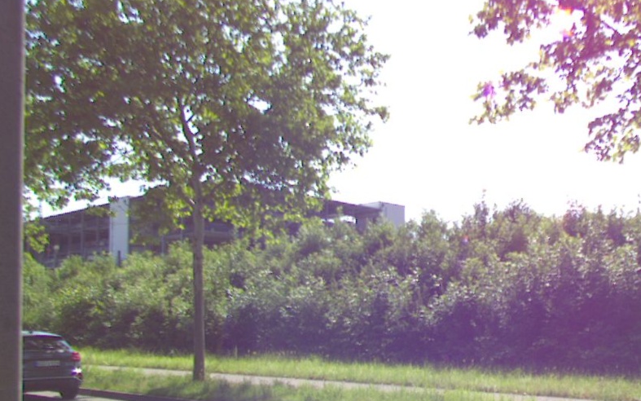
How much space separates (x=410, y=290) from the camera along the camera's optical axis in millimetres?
29482

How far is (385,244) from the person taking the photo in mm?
38481

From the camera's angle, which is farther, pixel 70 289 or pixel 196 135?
pixel 70 289

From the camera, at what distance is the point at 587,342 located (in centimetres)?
2400

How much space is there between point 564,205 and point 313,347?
11.8 meters

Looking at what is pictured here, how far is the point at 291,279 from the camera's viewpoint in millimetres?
41648

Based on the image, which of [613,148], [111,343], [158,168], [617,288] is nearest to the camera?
[613,148]

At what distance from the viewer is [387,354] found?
97.0ft

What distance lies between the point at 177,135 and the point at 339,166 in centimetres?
414

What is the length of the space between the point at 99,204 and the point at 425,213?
62.3 ft

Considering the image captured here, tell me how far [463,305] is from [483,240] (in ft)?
25.6

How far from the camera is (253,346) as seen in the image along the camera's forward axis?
35.7 meters

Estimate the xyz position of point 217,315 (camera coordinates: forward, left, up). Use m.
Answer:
(37.60, 4.58, -5.11)

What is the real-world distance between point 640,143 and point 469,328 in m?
15.7

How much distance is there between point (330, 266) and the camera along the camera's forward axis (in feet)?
125

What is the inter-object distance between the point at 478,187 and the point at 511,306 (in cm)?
1228

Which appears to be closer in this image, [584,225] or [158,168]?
[158,168]

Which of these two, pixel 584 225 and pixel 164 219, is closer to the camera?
pixel 164 219

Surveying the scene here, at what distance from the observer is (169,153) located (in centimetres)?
2158

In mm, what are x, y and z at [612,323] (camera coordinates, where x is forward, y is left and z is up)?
(23384, -8777, -3557)

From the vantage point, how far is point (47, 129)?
19628mm

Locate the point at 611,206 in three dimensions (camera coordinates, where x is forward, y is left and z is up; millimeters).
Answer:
(28976, -10689, -149)

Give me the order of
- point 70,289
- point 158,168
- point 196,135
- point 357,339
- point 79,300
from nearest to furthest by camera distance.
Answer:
point 196,135
point 158,168
point 357,339
point 79,300
point 70,289
